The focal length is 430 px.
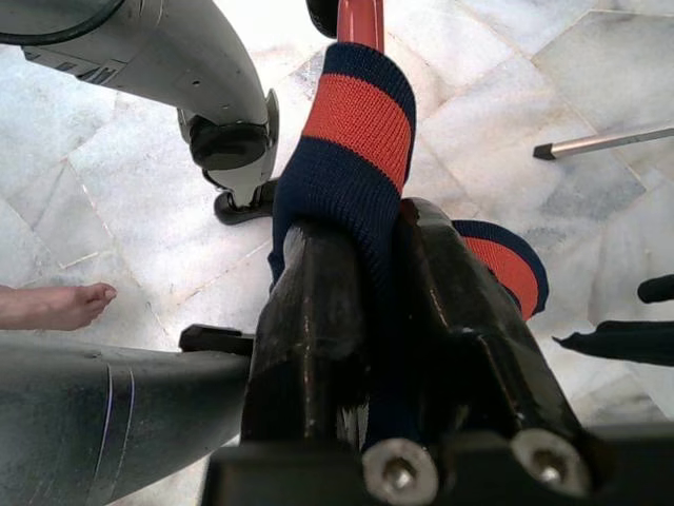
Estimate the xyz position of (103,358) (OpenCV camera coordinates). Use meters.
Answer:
(-0.132, 0.063, 0.238)

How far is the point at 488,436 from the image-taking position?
0.063m

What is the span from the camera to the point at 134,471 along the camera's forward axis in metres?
0.237

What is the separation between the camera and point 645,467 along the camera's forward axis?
5.5 centimetres

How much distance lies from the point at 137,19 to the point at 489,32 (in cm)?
78.9

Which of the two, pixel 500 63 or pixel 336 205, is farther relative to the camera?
pixel 500 63

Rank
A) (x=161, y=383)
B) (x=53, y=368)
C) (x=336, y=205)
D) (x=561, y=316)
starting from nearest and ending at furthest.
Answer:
(x=336, y=205), (x=53, y=368), (x=161, y=383), (x=561, y=316)

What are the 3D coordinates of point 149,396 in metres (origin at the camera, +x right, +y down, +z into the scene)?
(-0.111, 0.088, 0.250)

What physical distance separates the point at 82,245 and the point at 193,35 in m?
0.647

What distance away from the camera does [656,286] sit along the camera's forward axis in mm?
592

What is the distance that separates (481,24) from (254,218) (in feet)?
1.960

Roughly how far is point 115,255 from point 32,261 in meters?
0.160

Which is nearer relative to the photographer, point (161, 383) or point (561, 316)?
point (161, 383)

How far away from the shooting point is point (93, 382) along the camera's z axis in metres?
0.219

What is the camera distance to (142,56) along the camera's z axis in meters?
0.269

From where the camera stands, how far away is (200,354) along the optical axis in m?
0.352

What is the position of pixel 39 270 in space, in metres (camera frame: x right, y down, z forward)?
(-0.555, 0.041, 0.785)

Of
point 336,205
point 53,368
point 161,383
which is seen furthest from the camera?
point 161,383

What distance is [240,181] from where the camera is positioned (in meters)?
0.524

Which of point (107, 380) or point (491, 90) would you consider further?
point (491, 90)

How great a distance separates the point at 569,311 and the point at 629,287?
118mm

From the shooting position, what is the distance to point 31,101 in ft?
2.798

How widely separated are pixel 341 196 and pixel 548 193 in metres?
0.816
